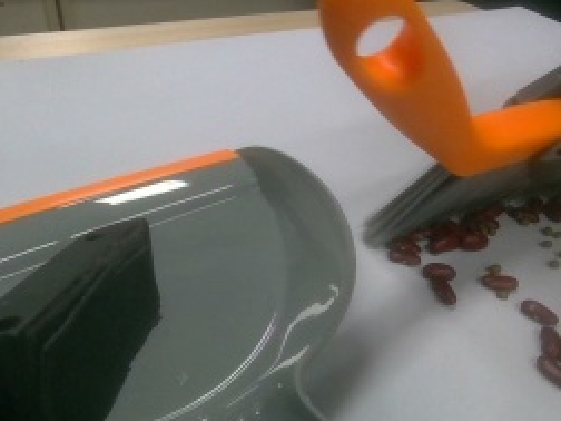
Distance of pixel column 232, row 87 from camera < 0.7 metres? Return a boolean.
True

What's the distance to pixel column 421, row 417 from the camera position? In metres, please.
About 0.162 metres

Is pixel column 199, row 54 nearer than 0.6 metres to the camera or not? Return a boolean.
True

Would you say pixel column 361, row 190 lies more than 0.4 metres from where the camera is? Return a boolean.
False

